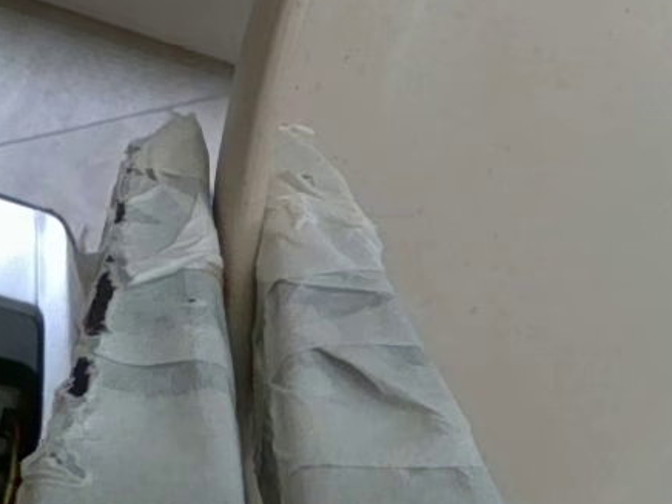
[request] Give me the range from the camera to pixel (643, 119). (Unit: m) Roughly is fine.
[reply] 0.19 m.
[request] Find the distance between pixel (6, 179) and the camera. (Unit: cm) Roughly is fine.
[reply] 113 cm.
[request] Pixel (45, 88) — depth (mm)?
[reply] 1143 mm.
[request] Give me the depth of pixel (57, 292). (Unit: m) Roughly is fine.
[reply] 0.94 m.
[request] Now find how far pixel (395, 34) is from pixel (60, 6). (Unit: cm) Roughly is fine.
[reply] 101 cm.
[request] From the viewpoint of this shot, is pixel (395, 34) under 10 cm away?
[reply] No.
